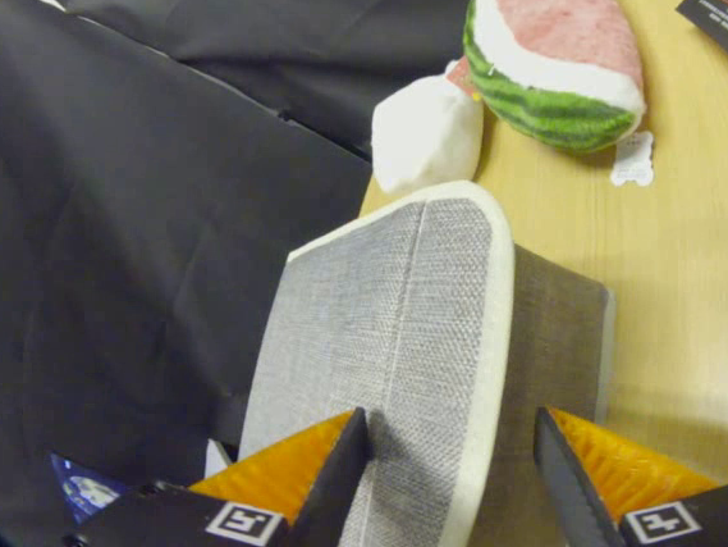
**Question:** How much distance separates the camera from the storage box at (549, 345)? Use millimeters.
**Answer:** I'd estimate 188 mm.

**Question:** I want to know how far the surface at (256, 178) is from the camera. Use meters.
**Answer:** Roughly 0.982 m.

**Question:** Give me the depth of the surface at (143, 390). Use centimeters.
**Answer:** Around 96.7 cm.

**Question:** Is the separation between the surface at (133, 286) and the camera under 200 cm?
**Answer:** yes

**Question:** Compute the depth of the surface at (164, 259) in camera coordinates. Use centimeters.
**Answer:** It's roughly 94.1 cm from the lens.

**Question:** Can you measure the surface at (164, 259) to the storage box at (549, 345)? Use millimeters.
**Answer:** About 961 mm, straight-line.

